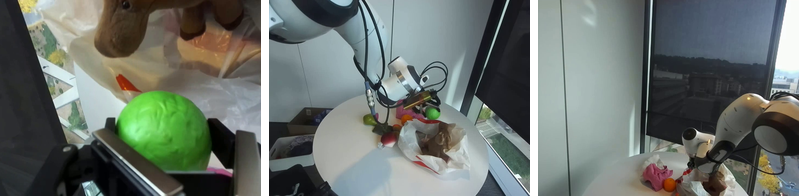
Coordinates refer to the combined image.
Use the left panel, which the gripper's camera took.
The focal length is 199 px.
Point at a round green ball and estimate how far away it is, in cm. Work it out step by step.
Position in the image: (165, 130)
Edge pixels: (129, 101), (209, 159)
Size in pixels = √((209 - 129)² + (159 - 101)²) = 99 px
True size ≈ 6.7 cm
Depth = focal length × true size / size in pixels = 199 × 6.7 / 99 = 13.5 cm
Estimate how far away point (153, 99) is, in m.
0.138
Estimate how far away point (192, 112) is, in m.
0.136
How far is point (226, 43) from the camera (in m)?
0.254
